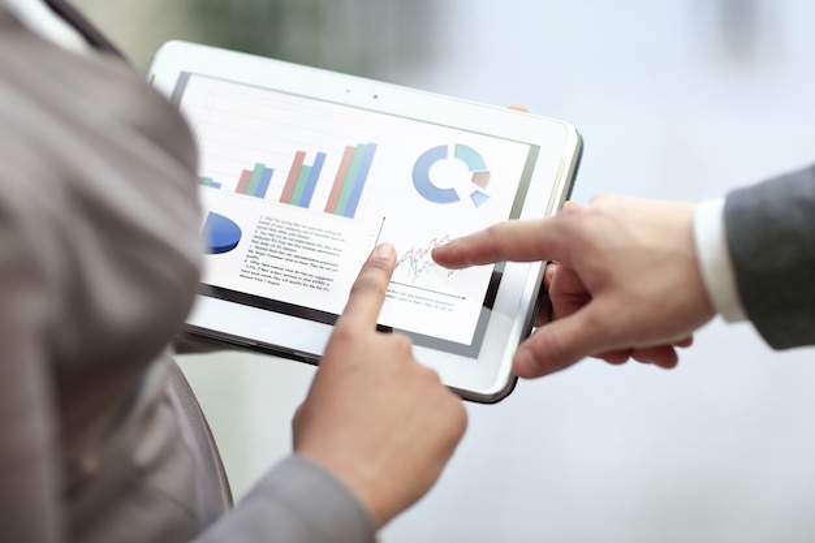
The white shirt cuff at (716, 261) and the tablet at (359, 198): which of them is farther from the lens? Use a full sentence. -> In this photo, of the white shirt cuff at (716, 261) and the tablet at (359, 198), the more distant one is the tablet.
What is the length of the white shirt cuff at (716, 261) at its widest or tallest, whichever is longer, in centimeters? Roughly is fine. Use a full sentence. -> Physically, the white shirt cuff at (716, 261) is about 7 cm in length.
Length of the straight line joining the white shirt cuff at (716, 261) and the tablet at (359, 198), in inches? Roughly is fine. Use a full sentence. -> The direct distance between the white shirt cuff at (716, 261) and the tablet at (359, 198) works out to 10 in.
